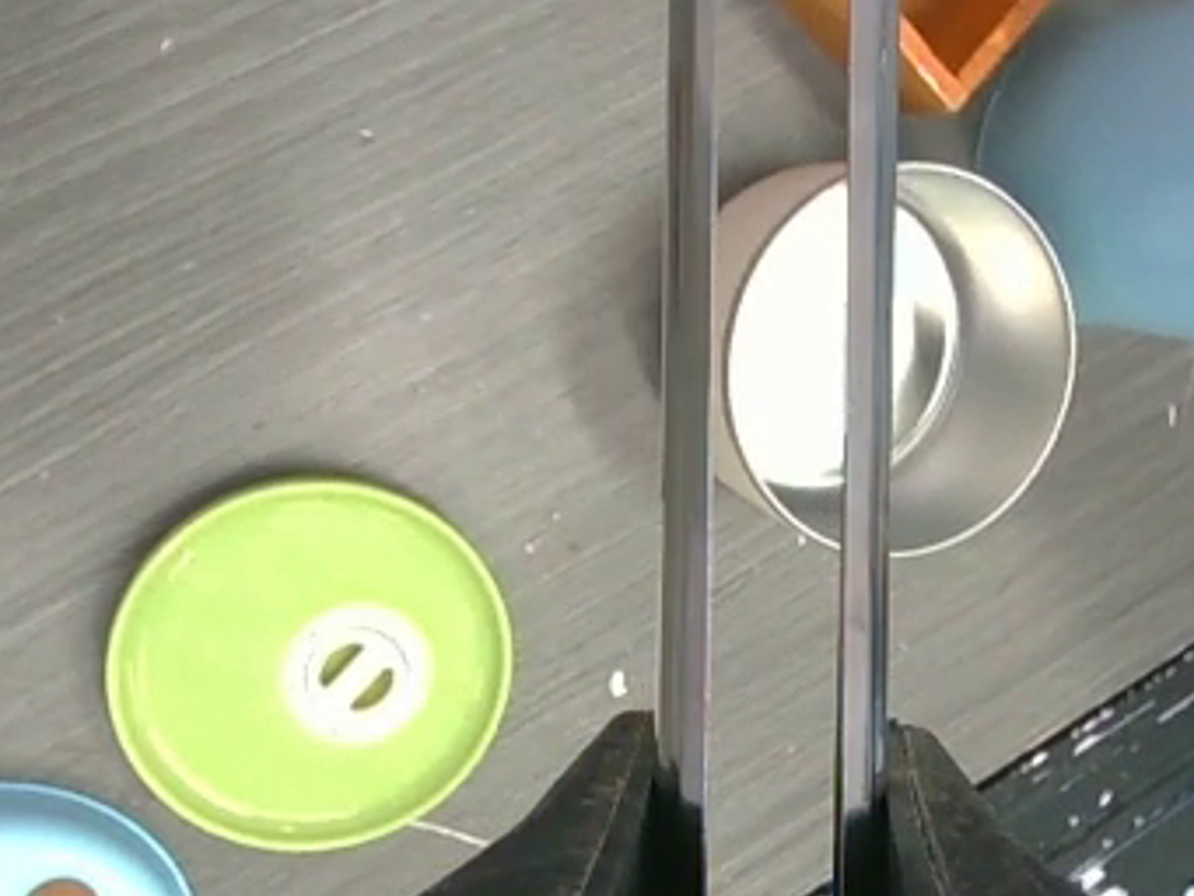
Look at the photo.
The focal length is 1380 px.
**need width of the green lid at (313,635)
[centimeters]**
Close to 11.3 centimeters.

